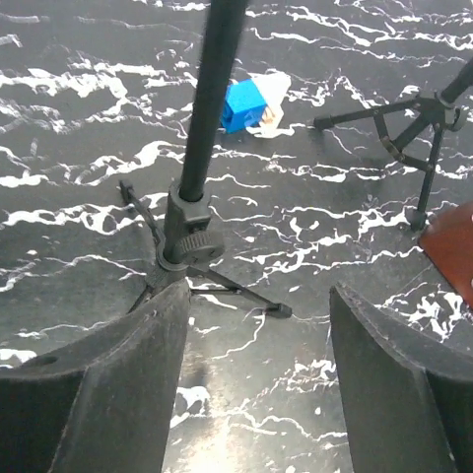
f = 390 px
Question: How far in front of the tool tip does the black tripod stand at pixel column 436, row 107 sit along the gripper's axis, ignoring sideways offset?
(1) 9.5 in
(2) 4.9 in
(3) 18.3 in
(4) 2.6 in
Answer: 1

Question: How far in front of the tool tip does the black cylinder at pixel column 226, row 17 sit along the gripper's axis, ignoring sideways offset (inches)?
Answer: 0.9 in

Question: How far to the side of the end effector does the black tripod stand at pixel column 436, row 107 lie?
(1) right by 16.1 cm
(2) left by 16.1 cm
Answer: 1

